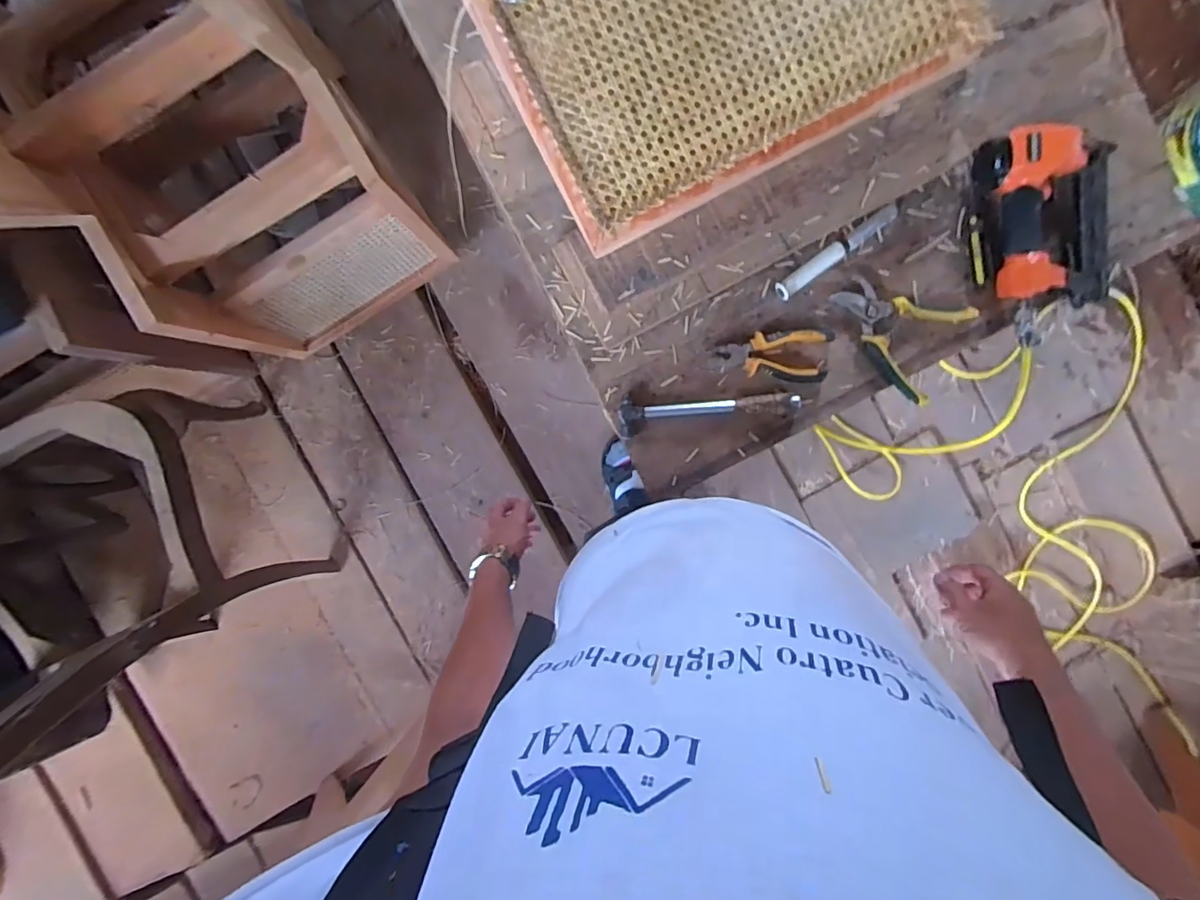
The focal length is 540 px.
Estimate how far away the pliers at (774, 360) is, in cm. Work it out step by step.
Opposite edges: (717, 359), (823, 360)
Physical size across the line of sight ≈ 14.0 cm
Apparent size = √((823 − 717)² + (360 − 359)²) = 106 px
Distance = focal length × physical size / apparent size = 540 × 14.0 / 106 = 71.3 cm
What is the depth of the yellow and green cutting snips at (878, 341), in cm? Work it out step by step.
Opposite edges: (830, 297), (979, 315)
Physical size across the line of sight ≈ 19.7 cm
Apparent size = √((979 − 830)² + (315 − 297)²) = 150 px
Distance = focal length × physical size / apparent size = 540 × 19.7 / 150 = 70.9 cm
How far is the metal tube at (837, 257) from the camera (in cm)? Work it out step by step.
Opposite edges: (776, 295), (898, 208)
Physical size across the line of sight ≈ 19.6 cm
Apparent size = √((898 − 776)² + (295 − 208)²) = 150 px
Distance = focal length × physical size / apparent size = 540 × 19.6 / 150 = 70.6 cm
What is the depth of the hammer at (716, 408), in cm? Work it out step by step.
Opposite edges: (618, 417), (800, 408)
Physical size across the line of sight ≈ 24.4 cm
Apparent size = √((800 − 618)² + (417 − 408)²) = 182 px
Distance = focal length × physical size / apparent size = 540 × 24.4 / 182 = 72.4 cm
